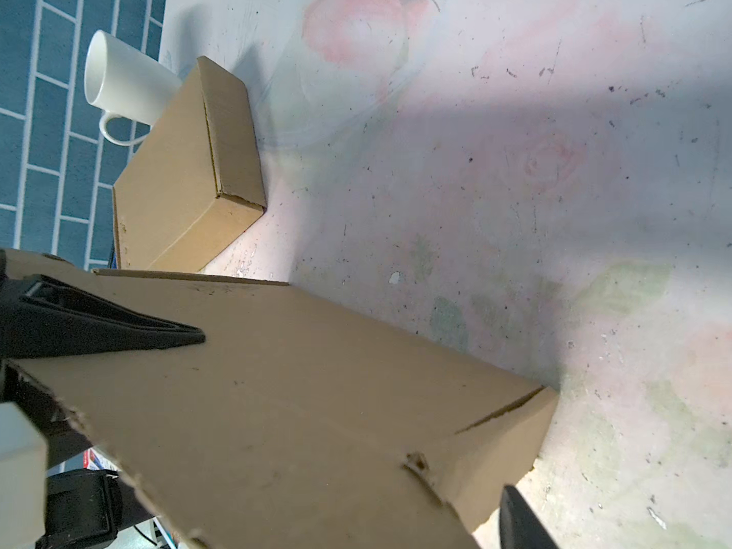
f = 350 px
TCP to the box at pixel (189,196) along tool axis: 34.1 cm.
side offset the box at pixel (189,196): Left by 25.2 cm.
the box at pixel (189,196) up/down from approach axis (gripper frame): Up by 1.7 cm.
